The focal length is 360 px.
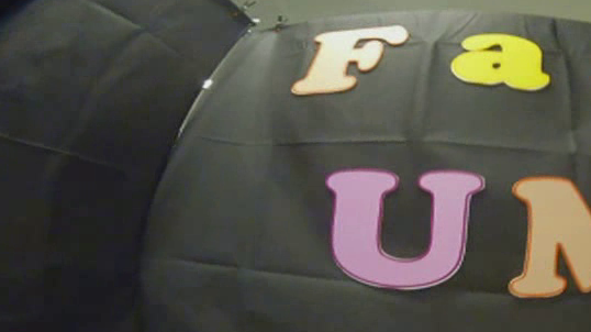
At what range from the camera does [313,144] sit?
81.4cm

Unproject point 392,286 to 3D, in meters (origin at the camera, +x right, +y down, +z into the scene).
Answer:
(0.183, 0.269, 0.623)

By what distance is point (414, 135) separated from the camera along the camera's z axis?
0.699m

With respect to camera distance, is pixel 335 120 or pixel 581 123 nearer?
pixel 581 123

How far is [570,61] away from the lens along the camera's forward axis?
0.575 m

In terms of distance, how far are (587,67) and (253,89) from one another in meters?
0.850

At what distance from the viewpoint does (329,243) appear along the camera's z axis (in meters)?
0.710

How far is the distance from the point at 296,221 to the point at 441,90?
0.453 m

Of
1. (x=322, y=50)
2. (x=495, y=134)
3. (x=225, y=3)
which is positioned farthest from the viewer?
(x=225, y=3)

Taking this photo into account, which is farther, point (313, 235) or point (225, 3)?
point (225, 3)

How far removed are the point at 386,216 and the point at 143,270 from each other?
2.214 feet

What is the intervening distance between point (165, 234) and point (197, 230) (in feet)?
0.360

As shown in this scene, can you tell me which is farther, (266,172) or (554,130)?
(266,172)

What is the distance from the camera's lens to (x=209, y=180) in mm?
884

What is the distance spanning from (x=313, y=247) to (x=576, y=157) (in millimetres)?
587

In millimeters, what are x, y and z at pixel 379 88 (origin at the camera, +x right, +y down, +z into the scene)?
(183, -208, 781)

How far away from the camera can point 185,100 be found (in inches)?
38.85

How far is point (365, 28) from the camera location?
87.6cm

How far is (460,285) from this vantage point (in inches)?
22.16

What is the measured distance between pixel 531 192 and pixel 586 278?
225 mm

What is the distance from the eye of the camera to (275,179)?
0.816 m

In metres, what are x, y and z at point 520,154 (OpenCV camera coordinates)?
(0.429, -0.041, 0.574)

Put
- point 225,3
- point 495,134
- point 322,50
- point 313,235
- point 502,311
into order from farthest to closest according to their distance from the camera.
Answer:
1. point 225,3
2. point 322,50
3. point 313,235
4. point 495,134
5. point 502,311
